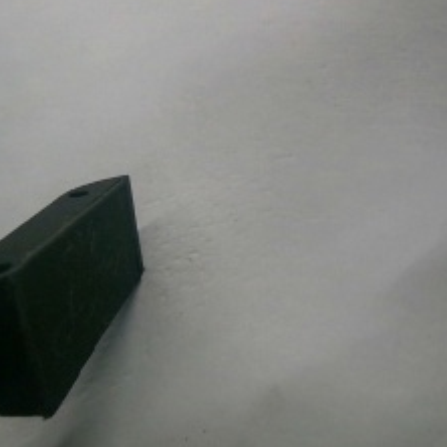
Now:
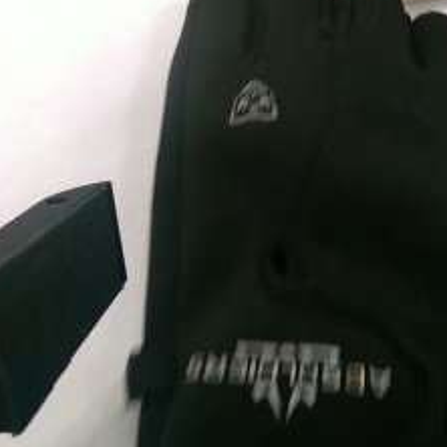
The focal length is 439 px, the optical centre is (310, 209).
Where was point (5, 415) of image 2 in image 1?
on the gripper
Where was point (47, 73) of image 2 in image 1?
out of view
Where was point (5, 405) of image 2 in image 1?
on the gripper
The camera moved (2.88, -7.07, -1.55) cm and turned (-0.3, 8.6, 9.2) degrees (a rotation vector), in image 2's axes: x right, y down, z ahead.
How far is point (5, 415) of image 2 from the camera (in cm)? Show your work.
Match in image 1: it moves with the camera, so can't triangulate
Estimated depth ≈ 5.8 cm
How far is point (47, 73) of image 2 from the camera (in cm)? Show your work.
Match in image 1: out of view, so can't triangulate
Estimated depth ≈ 17.0 cm
